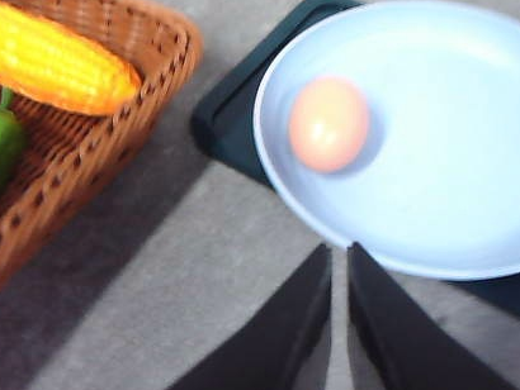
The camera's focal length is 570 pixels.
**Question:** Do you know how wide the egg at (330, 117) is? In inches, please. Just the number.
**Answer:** 1.6

